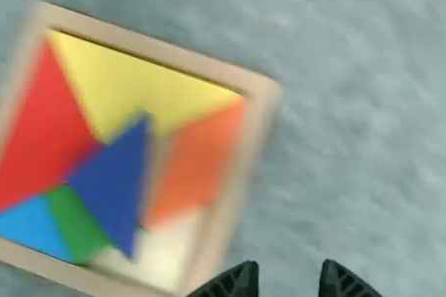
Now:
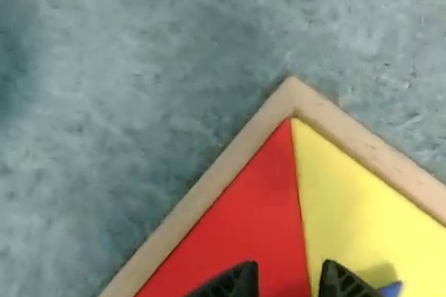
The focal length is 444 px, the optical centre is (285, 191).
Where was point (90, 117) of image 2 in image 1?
out of view
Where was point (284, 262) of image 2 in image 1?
[74, 130]
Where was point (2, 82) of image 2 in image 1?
out of view
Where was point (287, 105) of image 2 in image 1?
[48, 23]
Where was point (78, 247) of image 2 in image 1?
out of view
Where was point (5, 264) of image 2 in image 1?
out of view
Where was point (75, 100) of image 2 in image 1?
out of view
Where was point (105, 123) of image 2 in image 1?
out of view
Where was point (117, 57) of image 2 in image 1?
out of view
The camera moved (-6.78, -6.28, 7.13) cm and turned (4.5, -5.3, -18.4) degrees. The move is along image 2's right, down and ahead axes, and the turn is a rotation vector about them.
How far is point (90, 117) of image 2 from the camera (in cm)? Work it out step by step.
In image 1: out of view, so can't triangulate
Depth by eye ~ 17.3 cm
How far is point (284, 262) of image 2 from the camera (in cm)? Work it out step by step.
In image 1: (74, 130)
Lens distortion: small
With the camera's turn undone = (74, 130) rotated by (-4.5, 5.3, 18.4) degrees = (147, 112)
Parallax in y = 112 - 262 = -150 px
Pixels from centre = 112 - 191 = -79 px
Depth = (focal length * move down - pixels from centre * move ahead) / parallax = (444 * (-6.28) - (-79) * 7.13) / (-150) = (-2788.32 - (-563.27)) / (-150) = -2225.05 / (-150) = 14.8 cm
